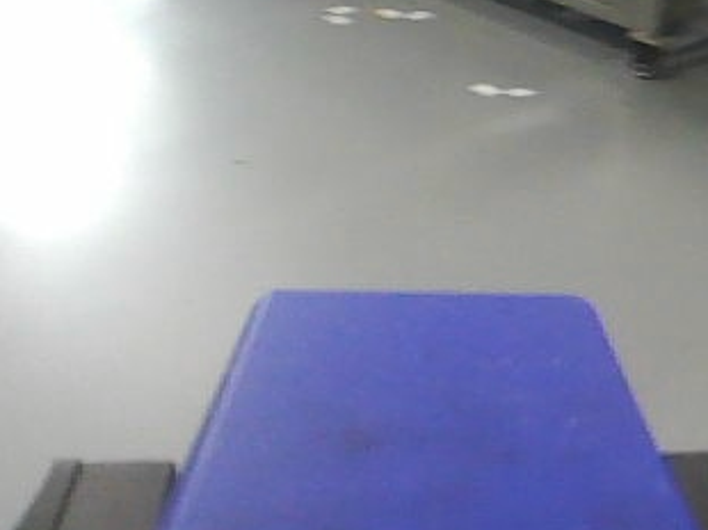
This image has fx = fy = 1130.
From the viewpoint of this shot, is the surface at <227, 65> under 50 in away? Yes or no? No
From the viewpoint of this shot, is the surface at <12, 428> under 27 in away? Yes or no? No
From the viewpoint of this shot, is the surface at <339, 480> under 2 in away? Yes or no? No
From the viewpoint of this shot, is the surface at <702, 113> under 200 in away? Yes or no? Yes
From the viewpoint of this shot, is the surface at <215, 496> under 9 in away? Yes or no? Yes
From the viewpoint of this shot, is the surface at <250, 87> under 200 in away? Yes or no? Yes
